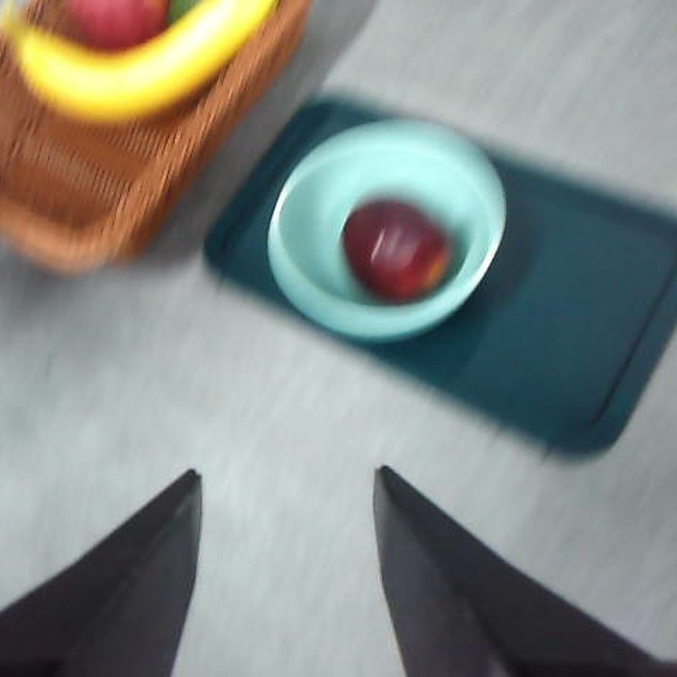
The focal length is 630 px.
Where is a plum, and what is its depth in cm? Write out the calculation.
Location: (394, 248)
Endpoints: (351, 214), (436, 285)
Size in pixels = √((436 − 351)² + (285 − 214)²) = 111 px
Physical size ≈ 6.1 cm
Depth = focal length × physical size / size in pixels = 630 × 6.1 / 111 = 34.6 cm
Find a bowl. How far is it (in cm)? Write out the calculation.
Location: (308, 260)
Endpoints: (287, 179), (482, 277)
Size in pixels = √((482 − 287)² + (277 − 179)²) = 218 px
Physical size ≈ 12.1 cm
Depth = focal length × physical size / size in pixels = 630 × 12.1 / 218 = 35.0 cm
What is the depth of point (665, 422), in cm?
32.4
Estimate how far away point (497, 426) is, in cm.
34.0
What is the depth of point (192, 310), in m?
0.40
